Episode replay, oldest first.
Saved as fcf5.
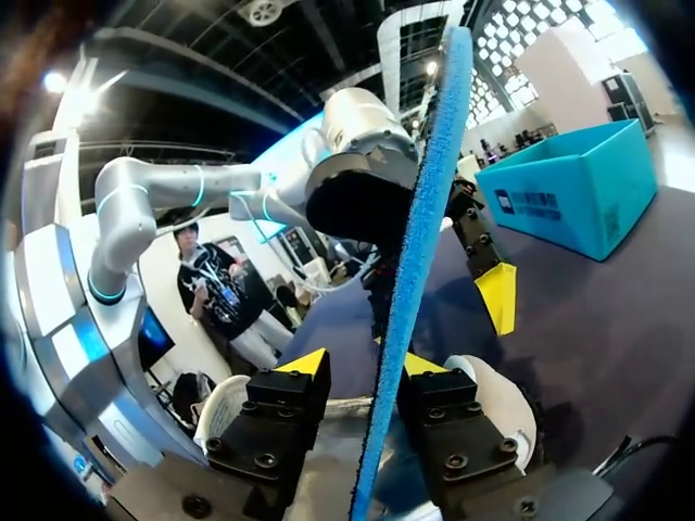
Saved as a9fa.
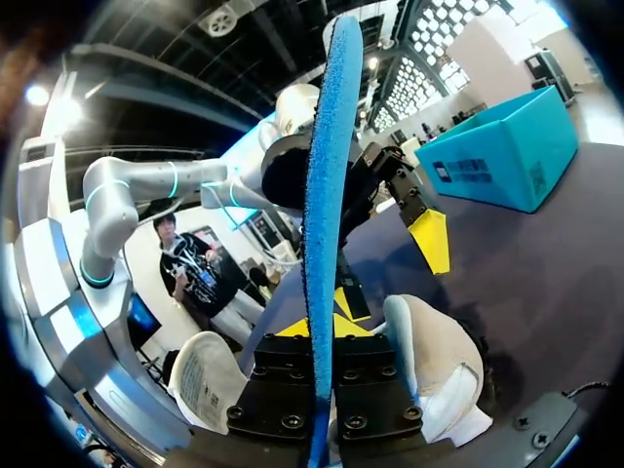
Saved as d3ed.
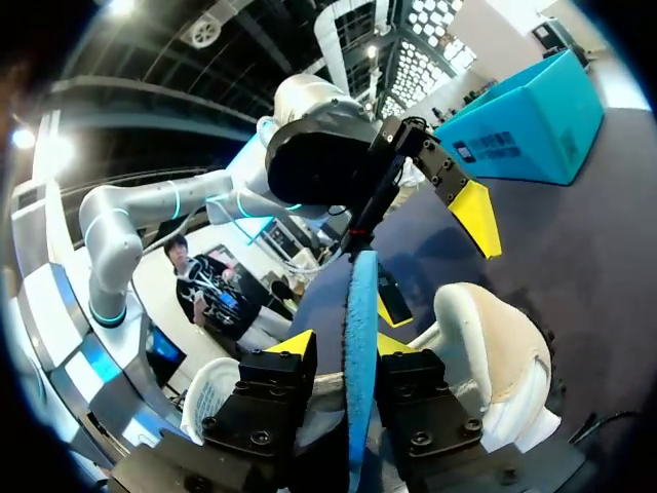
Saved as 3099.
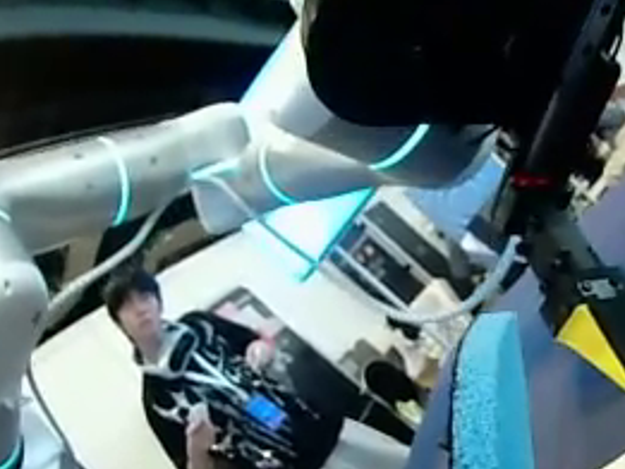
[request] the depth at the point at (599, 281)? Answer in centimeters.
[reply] 14.3
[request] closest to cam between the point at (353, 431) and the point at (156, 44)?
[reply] point at (353, 431)
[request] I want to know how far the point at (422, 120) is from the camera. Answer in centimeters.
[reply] 17.8
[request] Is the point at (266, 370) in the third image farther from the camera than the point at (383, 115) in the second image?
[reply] no
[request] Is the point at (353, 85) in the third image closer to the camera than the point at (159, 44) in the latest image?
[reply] no
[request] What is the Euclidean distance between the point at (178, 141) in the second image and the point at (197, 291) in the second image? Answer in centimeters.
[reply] 416.0
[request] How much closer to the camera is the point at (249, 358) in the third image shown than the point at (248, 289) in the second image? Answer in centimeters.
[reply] 276.1
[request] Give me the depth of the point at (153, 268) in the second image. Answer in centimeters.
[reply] 214.1
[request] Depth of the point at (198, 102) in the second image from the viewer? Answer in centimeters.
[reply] 310.9
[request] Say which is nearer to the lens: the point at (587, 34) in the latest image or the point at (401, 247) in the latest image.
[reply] point at (587, 34) in the latest image
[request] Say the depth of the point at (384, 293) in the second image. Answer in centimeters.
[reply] 31.1
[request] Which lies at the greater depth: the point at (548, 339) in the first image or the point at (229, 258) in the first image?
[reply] point at (229, 258) in the first image
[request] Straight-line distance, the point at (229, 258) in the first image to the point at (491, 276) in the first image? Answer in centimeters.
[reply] 178.6
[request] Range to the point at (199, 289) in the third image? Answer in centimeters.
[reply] 135.2
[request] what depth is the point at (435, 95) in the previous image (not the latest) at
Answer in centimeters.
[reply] 496.1
